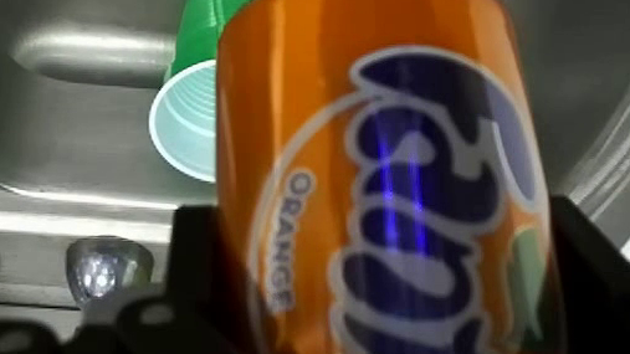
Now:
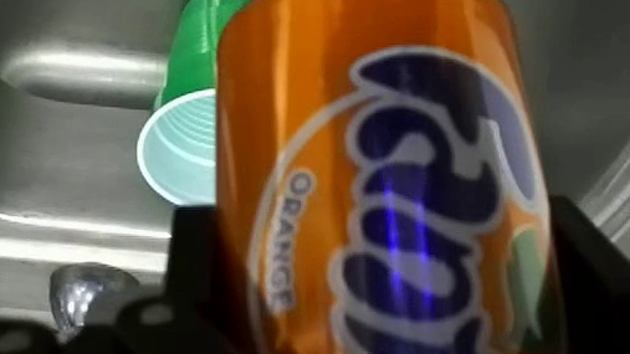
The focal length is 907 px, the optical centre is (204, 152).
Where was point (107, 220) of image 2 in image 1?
[121, 193]
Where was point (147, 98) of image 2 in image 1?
[155, 77]
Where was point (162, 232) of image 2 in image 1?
[173, 205]
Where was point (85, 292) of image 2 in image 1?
[100, 265]
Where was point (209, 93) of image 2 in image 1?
[213, 74]
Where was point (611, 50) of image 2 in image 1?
[603, 15]
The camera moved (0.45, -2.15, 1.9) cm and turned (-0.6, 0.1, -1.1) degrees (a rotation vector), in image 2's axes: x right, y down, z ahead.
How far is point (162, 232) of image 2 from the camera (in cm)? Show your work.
Same point in image 1: (173, 205)
Lens distortion: small
Without the rotation = (173, 205) rotated by (0.6, -0.1, 1.1) degrees = (171, 195)
Disparity in y = 195 - 232 = -37 px
Pixels from centre = 195 - 152 = 43 px
Depth = (focal length * move down - pixels from centre * move ahead) / disparity = (907 * (-2.15) - 43 * 1.9) / (-37) = (-1950.05 - 81.7) / (-37) = -2031.75 / (-37) = 54.9 cm
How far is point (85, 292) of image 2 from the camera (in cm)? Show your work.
Same point in image 1: (100, 265)
Lens distortion: small
Without the rotation = (100, 265) rotated by (0.6, -0.1, 1.1) degrees = (96, 253)
Disparity in y = 253 - 292 = -39 px
Pixels from centre = 253 - 152 = 101 px
Depth = (focal length * move down - pixels from centre * move ahead) / disparity = (907 * (-2.15) - 101 * 1.9) / (-39) = (-1950.05 - 191.9) / (-39) = -2141.95 / (-39) = 54.9 cm
